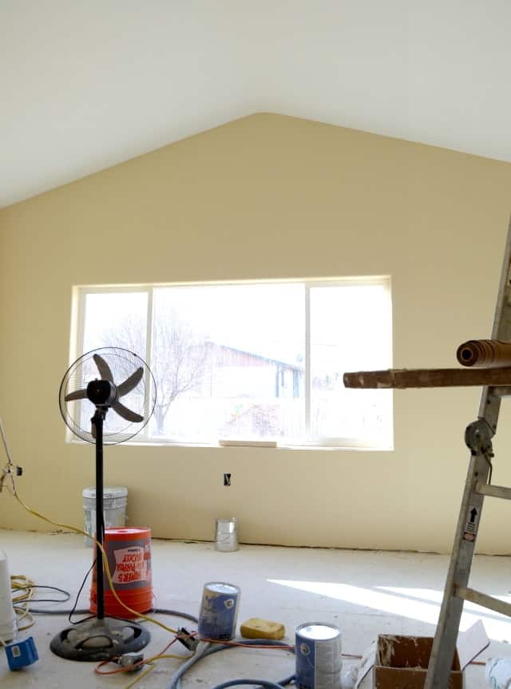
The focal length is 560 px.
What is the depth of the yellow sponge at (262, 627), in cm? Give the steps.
Endpoints: (239, 627), (285, 630)
Real span ≈ 20.0 cm
Span in pixels = √((285 - 239)² + (630 - 627)²) = 46 px
Depth = focal length · real span / span in pixels = 560 · 20.0 / 46 = 243.5 cm
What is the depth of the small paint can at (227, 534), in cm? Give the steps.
Endpoints: (226, 518), (226, 552)
Real span ≈ 24.5 cm
Span in pixels = 552 - 518 = 34 px
Depth = focal length · real span / span in pixels = 560 · 24.5 / 34 = 403.5 cm
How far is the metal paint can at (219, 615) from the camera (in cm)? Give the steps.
Endpoints: (222, 582), (214, 641)
Real span ≈ 25.0 cm
Span in pixels = √((222 - 214)² + (641 - 582)²) = 60 px
Depth = focal length · real span / span in pixels = 560 · 25.0 / 60 = 233.3 cm
